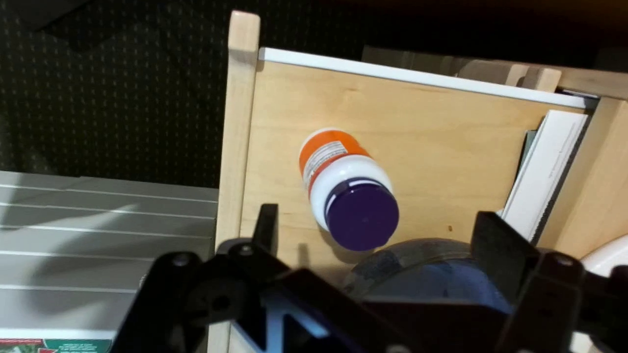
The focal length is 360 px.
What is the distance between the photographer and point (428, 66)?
0.471 m

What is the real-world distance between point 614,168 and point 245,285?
321mm

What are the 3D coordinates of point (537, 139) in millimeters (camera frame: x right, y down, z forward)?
(188, -33, 304)

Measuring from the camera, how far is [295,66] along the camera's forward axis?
26.6 cm

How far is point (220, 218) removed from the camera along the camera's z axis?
311mm

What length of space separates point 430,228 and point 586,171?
13.1 centimetres

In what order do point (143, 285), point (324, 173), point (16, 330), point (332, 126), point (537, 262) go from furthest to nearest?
1. point (16, 330)
2. point (332, 126)
3. point (324, 173)
4. point (537, 262)
5. point (143, 285)

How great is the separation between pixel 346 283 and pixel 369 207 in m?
0.129

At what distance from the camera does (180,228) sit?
0.660 metres

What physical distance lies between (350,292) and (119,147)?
82.0cm

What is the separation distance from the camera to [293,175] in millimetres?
299

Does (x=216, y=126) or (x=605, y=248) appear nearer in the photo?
(x=605, y=248)

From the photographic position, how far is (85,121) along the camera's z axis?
0.866 m

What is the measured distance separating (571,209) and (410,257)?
0.150 m

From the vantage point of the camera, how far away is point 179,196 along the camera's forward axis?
76.4 cm

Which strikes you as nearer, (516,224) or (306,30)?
(516,224)

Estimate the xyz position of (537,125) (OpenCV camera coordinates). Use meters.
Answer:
(0.189, -0.045, 0.304)

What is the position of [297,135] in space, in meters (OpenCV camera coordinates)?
(-0.013, -0.034, 0.287)

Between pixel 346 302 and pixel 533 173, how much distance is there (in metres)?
0.295

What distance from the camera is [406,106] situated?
286 millimetres

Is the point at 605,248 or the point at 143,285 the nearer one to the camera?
the point at 143,285

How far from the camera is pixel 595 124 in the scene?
28.8cm

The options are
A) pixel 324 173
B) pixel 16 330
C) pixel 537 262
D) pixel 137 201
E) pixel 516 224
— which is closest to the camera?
pixel 537 262
